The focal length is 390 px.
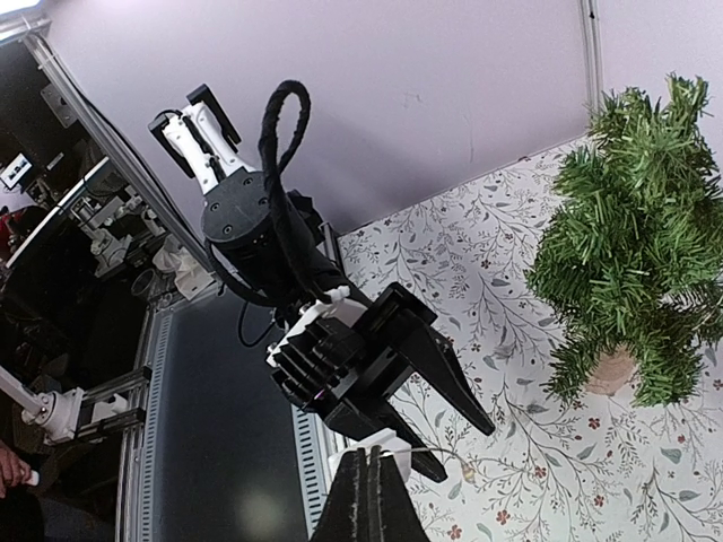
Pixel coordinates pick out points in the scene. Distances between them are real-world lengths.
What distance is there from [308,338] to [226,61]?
0.643m

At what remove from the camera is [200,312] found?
0.869m

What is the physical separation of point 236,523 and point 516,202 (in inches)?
30.36

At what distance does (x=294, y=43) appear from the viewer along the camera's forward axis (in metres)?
0.608

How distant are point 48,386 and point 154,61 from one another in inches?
53.25

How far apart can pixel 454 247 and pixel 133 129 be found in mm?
676

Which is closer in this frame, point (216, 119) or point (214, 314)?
point (216, 119)

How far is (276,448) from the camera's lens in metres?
0.566

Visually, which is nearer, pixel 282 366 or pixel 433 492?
pixel 282 366

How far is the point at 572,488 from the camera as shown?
0.374 meters

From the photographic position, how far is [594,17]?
60.7cm

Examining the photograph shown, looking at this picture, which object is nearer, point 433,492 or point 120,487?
point 433,492

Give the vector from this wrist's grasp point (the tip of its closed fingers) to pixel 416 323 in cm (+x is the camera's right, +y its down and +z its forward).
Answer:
(3.0, -2.0, 13.4)

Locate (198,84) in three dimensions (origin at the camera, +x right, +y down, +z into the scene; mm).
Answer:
(-308, -345, 619)

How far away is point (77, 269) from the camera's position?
319.3cm

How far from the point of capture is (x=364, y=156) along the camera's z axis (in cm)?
79.7

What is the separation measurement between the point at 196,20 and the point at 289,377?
0.672 m

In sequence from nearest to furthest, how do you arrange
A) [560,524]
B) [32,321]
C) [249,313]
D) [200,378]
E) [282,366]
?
1. [282,366]
2. [560,524]
3. [200,378]
4. [249,313]
5. [32,321]

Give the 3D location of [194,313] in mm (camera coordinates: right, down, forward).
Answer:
(-409, 108, 874)

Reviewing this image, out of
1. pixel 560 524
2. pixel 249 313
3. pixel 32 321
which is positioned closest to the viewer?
pixel 560 524

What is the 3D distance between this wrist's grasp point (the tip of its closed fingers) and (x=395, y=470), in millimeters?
17

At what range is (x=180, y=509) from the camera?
538 mm

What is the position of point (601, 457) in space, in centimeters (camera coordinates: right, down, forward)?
(30.1, 23.9, 38.2)

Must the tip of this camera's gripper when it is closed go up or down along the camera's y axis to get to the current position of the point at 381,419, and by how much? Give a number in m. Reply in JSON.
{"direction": "down", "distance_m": 0.043}

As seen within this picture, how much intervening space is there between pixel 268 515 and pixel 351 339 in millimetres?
490

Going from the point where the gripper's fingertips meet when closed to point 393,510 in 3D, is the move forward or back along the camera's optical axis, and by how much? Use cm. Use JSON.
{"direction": "back", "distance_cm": 2.9}

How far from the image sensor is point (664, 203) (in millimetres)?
185
